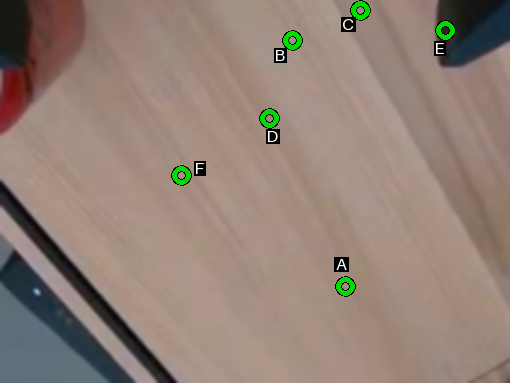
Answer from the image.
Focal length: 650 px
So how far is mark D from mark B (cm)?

4.3 cm

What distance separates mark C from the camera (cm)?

36.6 cm

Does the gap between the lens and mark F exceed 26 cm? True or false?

true

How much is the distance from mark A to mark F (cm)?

11.9 cm

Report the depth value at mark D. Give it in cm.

34.1 cm

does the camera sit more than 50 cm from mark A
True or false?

false

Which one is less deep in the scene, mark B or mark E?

mark E

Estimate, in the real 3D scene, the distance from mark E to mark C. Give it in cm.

28.0 cm

